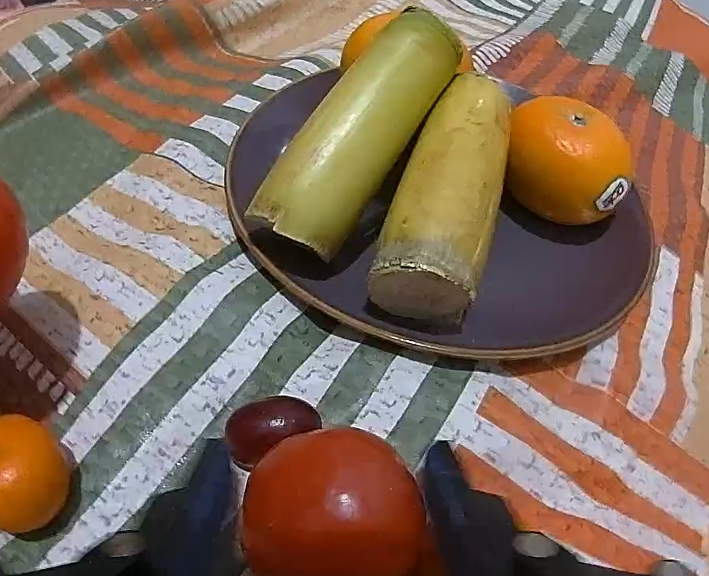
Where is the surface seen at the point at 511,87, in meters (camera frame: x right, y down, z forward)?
(0.091, -0.116, 0.250)

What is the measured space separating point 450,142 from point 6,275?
14.2 centimetres

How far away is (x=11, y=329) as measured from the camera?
0.474 feet

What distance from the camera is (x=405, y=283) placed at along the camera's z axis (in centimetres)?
14.1

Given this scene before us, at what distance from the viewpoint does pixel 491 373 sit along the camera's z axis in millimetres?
153

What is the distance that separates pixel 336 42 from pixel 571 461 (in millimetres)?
287

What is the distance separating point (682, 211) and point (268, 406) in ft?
0.835

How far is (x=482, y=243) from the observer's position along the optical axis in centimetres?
14.5

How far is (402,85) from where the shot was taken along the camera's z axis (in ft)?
0.537

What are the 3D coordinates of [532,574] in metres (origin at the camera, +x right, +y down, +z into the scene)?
(0.031, 0.047, 0.066)

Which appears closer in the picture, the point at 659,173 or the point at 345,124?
the point at 345,124

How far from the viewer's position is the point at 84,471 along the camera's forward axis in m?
0.118

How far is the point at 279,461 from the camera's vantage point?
4.00 inches

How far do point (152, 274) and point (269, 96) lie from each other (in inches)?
5.12

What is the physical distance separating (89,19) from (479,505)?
40.3cm

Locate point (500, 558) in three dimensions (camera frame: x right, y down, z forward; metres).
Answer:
(0.027, 0.047, 0.072)

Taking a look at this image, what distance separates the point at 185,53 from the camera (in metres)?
0.278

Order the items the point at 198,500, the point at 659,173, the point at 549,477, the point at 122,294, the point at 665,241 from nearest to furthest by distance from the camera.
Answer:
the point at 198,500, the point at 549,477, the point at 122,294, the point at 665,241, the point at 659,173

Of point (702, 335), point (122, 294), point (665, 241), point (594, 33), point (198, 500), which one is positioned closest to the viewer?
point (198, 500)

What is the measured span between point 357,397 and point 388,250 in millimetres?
45

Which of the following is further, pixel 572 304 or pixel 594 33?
pixel 594 33

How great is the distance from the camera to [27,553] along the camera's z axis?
9.8 cm

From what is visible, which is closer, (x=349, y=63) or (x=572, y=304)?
(x=572, y=304)
